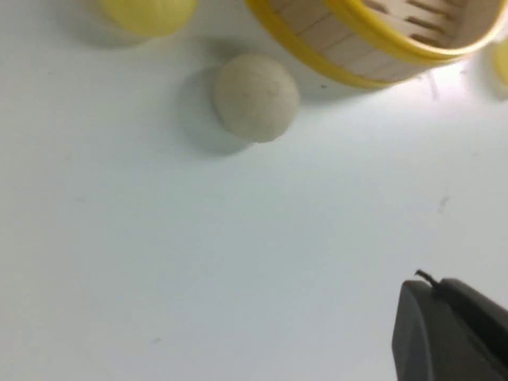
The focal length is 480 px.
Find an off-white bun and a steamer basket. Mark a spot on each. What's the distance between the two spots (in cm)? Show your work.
Off-white bun: at (257, 99), depth ≈ 26.6 cm
Steamer basket: at (370, 43), depth ≈ 28.8 cm
Offset across the image ≈ 7.8 cm
Depth offset = 28.8 − 26.6 = 2.2 cm
Total distance = √(offset across the image² + depth offset²) = √(7.8² + 2.2²) = 8.1 cm
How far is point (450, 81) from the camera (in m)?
0.415
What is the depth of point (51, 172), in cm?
23.9
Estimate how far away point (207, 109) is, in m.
0.288
